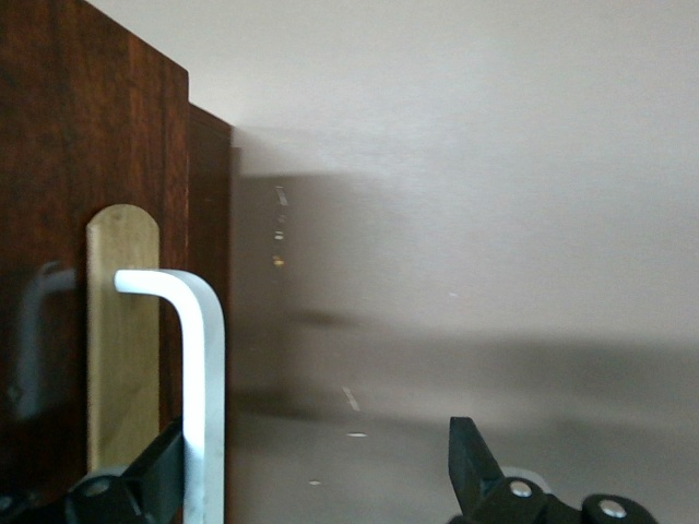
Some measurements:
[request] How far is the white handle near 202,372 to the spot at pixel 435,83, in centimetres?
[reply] It comes to 21.4 cm.
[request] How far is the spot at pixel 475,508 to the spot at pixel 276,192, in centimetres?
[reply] It comes to 22.7 cm.
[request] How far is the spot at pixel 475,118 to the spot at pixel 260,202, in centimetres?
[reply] It comes to 14.8 cm.
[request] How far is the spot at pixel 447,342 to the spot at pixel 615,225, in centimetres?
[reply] It comes to 11.6 cm.
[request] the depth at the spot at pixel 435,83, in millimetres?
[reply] The camera is 256 mm from the spot at pixel 435,83.
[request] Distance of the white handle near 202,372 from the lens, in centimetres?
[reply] About 13.2 cm.
